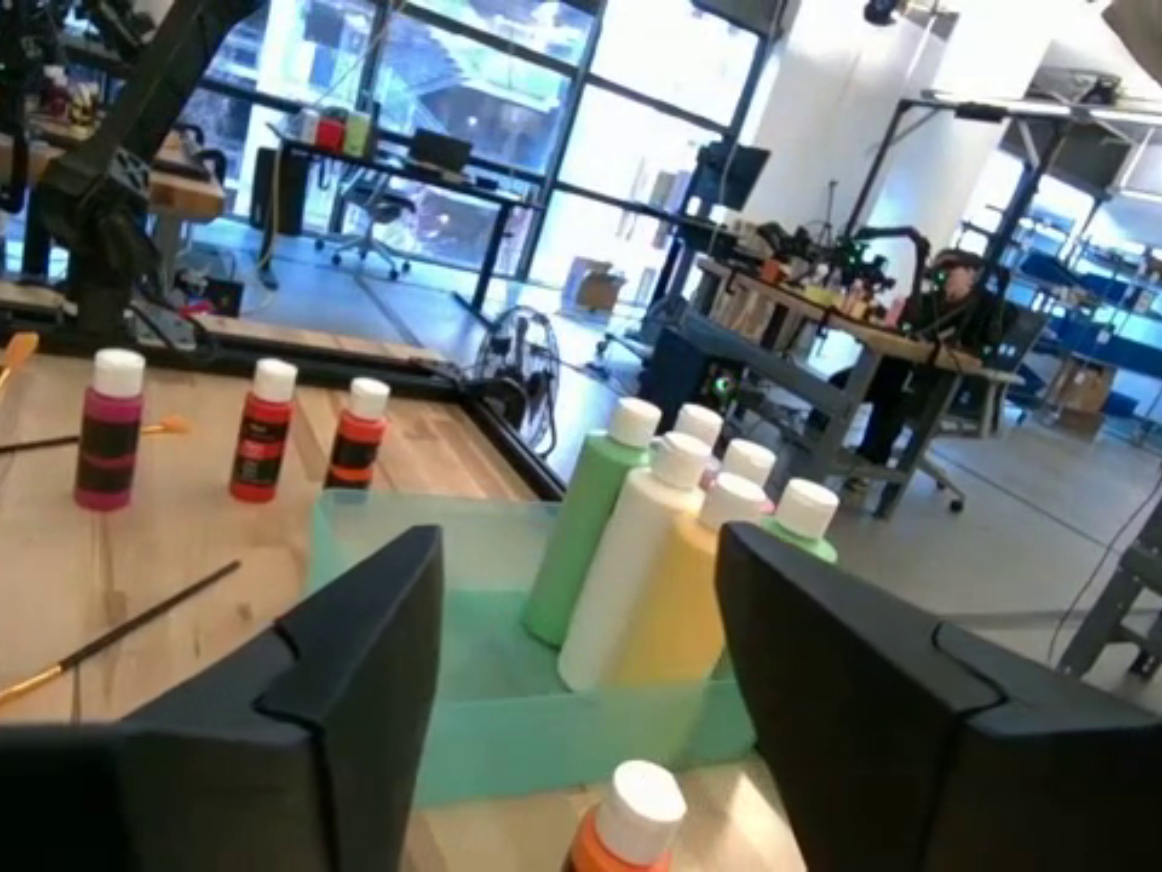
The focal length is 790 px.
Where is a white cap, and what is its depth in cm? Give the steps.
Position in the image: (642, 810)
Endpoints: (605, 798), (676, 829)
Apparent size = sqrt((676 - 605)^2 + (829 - 798)^2) = 77 px
Physical size: about 2.5 cm
Distance from the camera = focal length * physical size / apparent size = 790 * 2.5 / 77 = 25.6 cm
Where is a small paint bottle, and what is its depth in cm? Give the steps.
Position in the image: (267, 403)
Endpoints: (250, 499), (278, 361)
Apparent size = sqrt((278 - 250)^2 + (499 - 361)^2) = 141 px
Physical size: about 10.0 cm
Distance from the camera = focal length * physical size / apparent size = 790 * 10.0 / 141 = 56.0 cm
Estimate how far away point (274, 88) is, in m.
4.322
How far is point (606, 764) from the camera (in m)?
0.397
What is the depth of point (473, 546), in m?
0.521
